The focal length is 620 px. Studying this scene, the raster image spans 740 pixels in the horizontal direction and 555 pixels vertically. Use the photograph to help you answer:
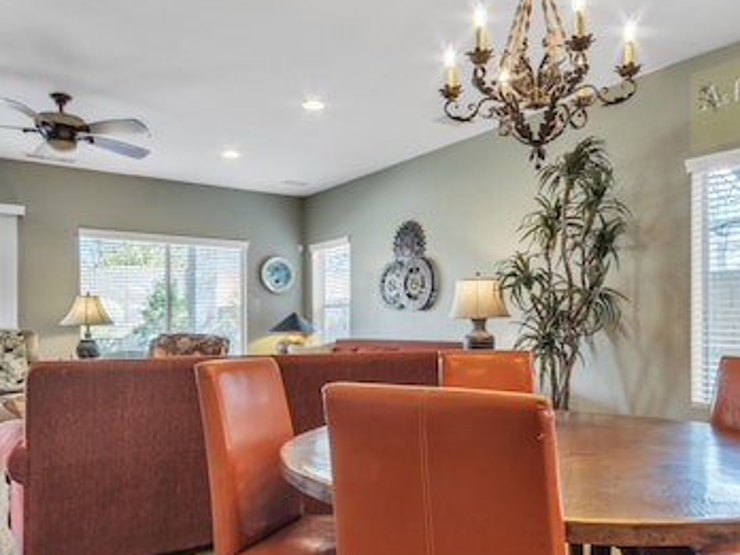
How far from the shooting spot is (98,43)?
3640 mm

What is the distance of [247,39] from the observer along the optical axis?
3.59m

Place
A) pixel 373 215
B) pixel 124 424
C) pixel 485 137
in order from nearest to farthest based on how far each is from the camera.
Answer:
pixel 124 424 < pixel 485 137 < pixel 373 215

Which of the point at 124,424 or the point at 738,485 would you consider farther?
the point at 124,424

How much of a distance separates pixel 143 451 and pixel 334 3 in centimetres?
229

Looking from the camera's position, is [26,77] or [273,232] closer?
[26,77]

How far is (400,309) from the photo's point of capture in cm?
607

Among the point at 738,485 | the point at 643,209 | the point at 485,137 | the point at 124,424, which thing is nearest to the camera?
the point at 738,485

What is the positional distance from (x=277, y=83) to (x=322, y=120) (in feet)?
2.49

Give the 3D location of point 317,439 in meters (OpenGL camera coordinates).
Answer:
(-0.14, -0.46, -1.73)

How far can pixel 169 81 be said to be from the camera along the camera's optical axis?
4.21 m

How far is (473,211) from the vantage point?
5.22 m

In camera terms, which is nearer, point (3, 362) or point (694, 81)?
point (694, 81)

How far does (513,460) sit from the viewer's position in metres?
0.87

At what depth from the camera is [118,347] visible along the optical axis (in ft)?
21.7

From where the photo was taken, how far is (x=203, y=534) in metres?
2.87

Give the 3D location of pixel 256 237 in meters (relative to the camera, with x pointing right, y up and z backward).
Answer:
(-1.30, 0.45, -7.38)

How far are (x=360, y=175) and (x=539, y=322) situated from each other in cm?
321

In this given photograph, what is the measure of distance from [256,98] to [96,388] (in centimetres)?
253

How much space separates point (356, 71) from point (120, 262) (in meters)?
3.79

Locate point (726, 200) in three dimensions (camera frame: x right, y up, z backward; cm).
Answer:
(203, 43, -348)

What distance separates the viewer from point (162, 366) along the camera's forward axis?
279 centimetres

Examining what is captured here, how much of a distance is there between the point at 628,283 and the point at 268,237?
4.56 meters
